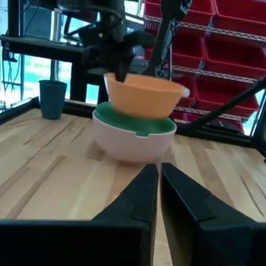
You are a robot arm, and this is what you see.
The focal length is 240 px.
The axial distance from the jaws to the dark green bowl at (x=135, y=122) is 36.4 cm.
